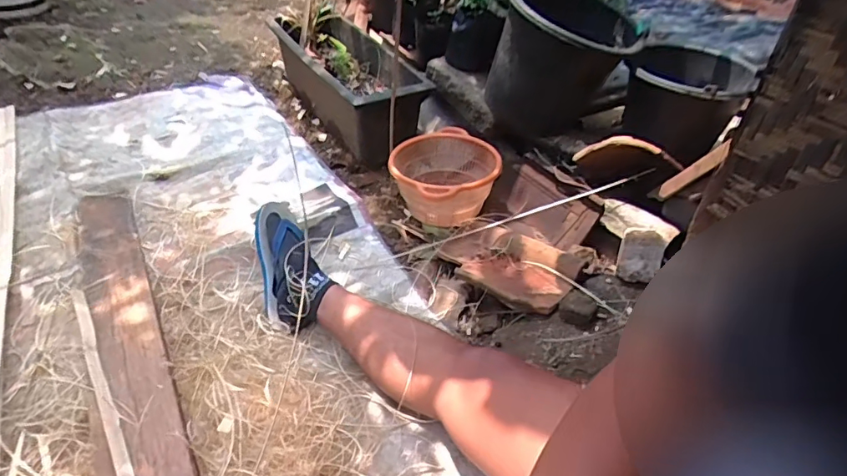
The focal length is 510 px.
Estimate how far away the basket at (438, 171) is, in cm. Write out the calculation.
Opposite edges: (388, 168), (502, 168)
Actual size ≈ 27.2 cm
Size in the image = 502 - 388 = 114 px
Distance = focal length * actual size / size in the image = 510 * 27.2 / 114 = 121.7 cm
